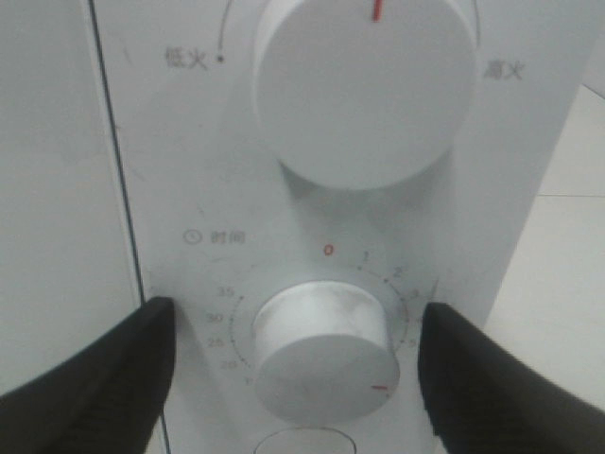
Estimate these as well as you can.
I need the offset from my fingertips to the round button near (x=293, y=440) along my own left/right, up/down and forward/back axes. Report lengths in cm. 0.3 centimeters left; 5.5 centimeters down; 1.9 centimeters forward.
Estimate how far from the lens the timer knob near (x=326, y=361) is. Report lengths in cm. 11.4 centimeters.
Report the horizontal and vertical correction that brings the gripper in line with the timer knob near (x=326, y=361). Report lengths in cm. 0.5 centimeters right; 0.2 centimeters down.
